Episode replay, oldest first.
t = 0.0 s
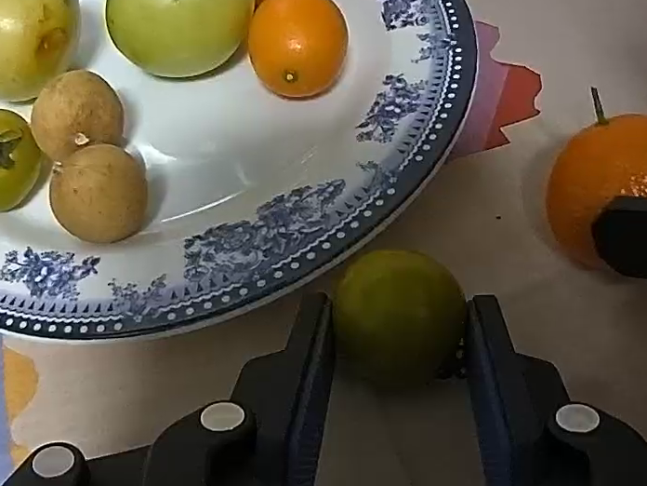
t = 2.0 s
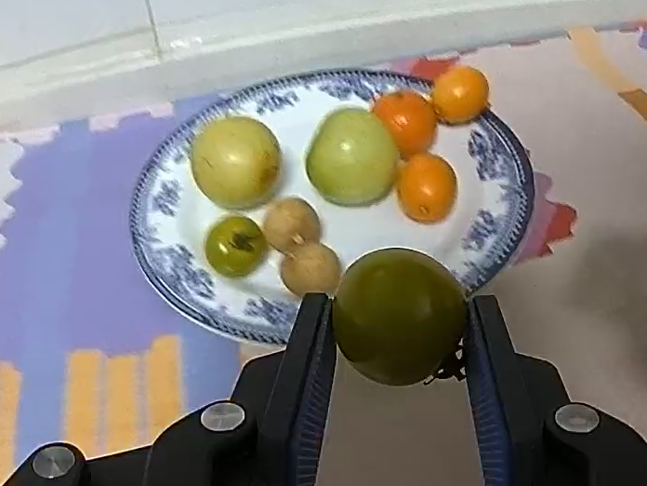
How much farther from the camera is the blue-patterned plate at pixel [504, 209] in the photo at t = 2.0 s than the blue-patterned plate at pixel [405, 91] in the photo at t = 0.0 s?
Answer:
11.6 cm
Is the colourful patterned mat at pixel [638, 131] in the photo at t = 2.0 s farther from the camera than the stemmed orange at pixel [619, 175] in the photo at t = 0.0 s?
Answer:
yep
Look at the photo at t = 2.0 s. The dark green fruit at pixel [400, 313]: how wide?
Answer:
2.6 cm
